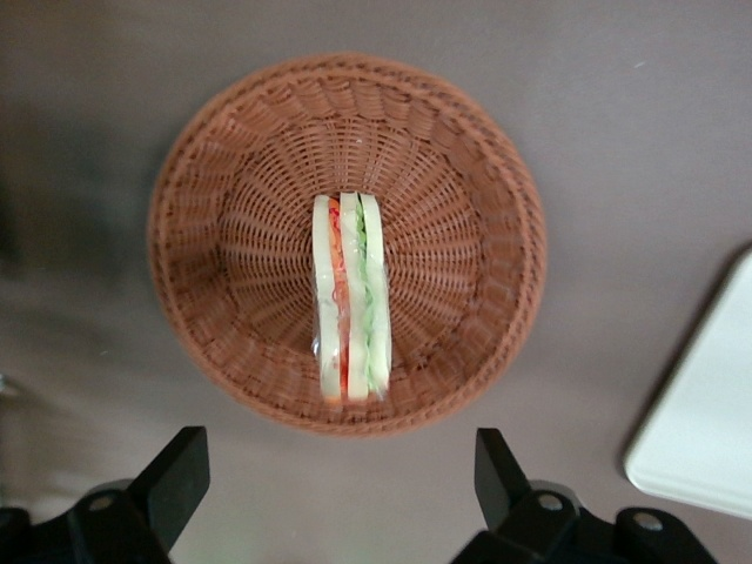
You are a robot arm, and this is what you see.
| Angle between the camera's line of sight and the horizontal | 70 deg |
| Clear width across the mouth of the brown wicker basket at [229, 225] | 273 mm |
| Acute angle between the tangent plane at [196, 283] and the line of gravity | 31 deg |
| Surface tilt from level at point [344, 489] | 0 deg |
